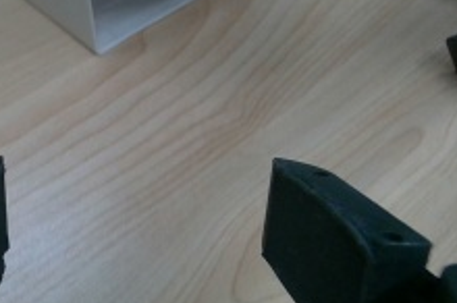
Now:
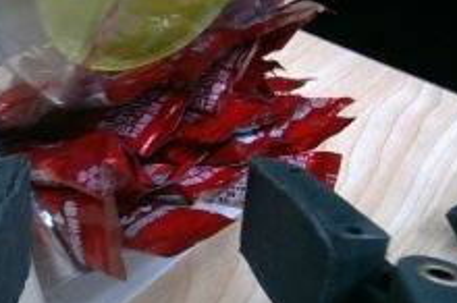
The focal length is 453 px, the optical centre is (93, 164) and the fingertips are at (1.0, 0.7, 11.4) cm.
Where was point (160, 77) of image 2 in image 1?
out of view
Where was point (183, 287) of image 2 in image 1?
[202, 14]
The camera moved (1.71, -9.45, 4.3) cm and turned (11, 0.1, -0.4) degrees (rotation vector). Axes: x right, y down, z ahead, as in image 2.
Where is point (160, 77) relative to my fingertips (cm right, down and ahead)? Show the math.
Match in image 1: out of view, so can't triangulate
Depth ≈ 12.5 cm
Right of the camera = (x − centre x) × depth / focal length = (160 − 93) × 12.5 / 453 = 1.8 cm
Down from the camera = (y − centre y) × depth / focal length = (77 − 164) × 12.5 / 453 = -2.4 cm
From the fingertips = (right, down, depth) − fingertips = (1.8, -2.4, 12.5) − (1.0, 0.7, 11.4) = (0.8, -3.1, 1.1) cm
Is that point where the fingertips would close? no
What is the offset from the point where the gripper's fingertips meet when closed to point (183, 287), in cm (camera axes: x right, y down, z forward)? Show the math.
Match in image 1: (202, 14)
Lens distortion: small
Corrected for the turn = (202, 14) rotated by (-11, -0.1, 0.4) degrees = (197, 107)
Parallax in y = 107 − 287 = -180 px
Pixels from centre = 107 − 164 = -57 px
Depth = (focal length × move down − pixels from centre × move ahead) / parallax = (453 × (-9.45) − (-57) × 4.3) / (-180) = (-4280.85 − (-245.1)) / (-180) = -4035.75 / (-180) = 22.4 cm
Right of the camera = (x − centre x) × depth / focal length = (183 − 93) × 22.4 / 453 = 4.5 cm
Down from the camera = (y − centre y) × depth / focal length = (287 − 164) × 22.4 / 453 = 6.1 cm
From the fingertips = (right, down, depth) − fingertips = (4.5, 6.1, 22.4) − (1.0, 0.7, 11.4) = (3.5, 5.4, 11.0) cm
Is that point where the fingertips would close? no
